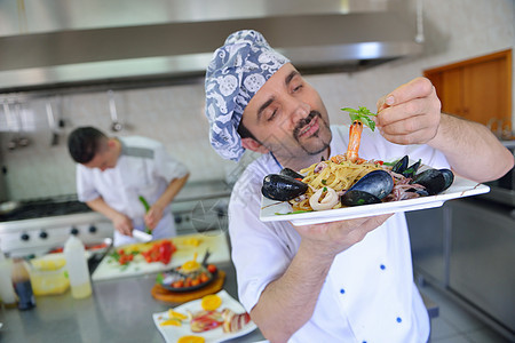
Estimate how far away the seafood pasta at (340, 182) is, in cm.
63.8
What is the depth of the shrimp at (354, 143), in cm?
66.8
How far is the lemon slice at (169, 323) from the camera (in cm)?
122.3
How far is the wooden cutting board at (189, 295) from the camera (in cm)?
143.8
